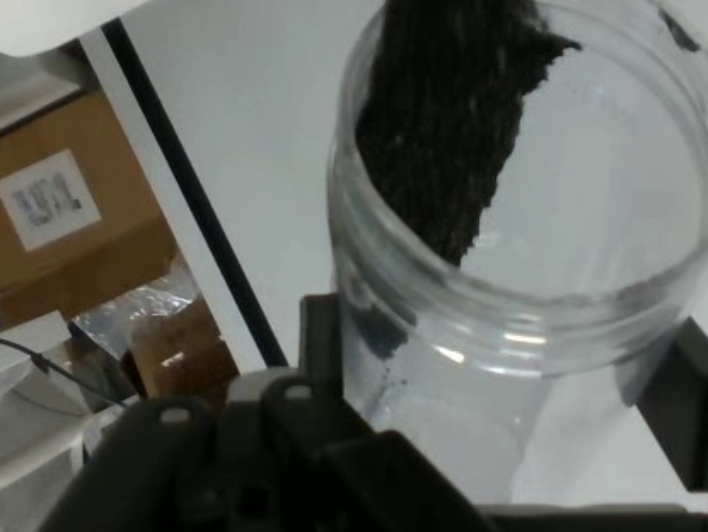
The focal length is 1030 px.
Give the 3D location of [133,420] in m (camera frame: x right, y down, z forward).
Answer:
(-0.029, 0.021, 0.138)

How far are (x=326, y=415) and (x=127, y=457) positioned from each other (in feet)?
0.088

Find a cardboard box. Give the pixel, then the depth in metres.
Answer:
[41,202], 1.255 metres

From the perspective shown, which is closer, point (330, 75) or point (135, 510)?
point (135, 510)

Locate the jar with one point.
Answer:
(589, 202)

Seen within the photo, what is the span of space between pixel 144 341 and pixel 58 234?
1.576 ft

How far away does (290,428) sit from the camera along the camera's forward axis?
0.445 ft

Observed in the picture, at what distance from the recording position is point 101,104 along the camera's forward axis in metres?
1.235

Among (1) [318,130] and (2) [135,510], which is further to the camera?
(1) [318,130]

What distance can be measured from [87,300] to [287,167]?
36.1cm

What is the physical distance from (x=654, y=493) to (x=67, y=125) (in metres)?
0.779

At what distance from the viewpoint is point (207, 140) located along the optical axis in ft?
3.502

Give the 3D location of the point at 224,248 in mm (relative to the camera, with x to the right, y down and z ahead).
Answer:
(-108, -15, 858)

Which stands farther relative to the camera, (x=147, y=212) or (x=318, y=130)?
(x=147, y=212)

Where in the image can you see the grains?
(441, 133)

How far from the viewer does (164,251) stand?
49.02 inches

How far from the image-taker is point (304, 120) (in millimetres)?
1045

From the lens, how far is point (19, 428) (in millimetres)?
2222

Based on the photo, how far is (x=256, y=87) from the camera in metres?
1.049

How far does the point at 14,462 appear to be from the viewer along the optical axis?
2231 millimetres
